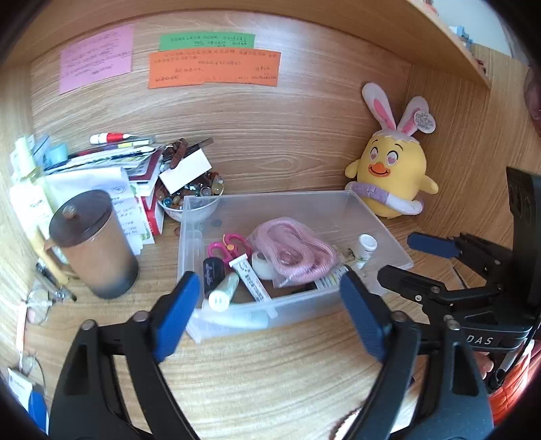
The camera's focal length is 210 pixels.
Which is closer to where the photo was taken from, the black case at pixel (213, 272) or the brown lidded mug at pixel (93, 243)?
The brown lidded mug sits closer.
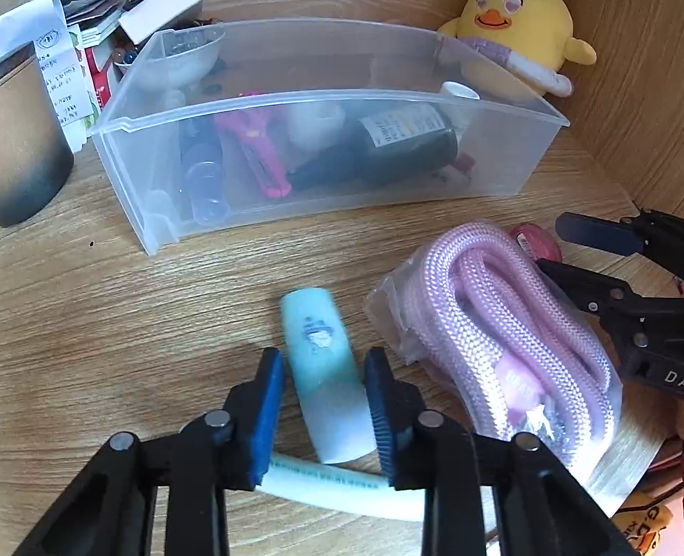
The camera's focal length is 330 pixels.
Which is closer to where the photo was taken from, the white tube at pixel (352, 489) or the dark bottle at pixel (378, 145)?
The white tube sits closer.
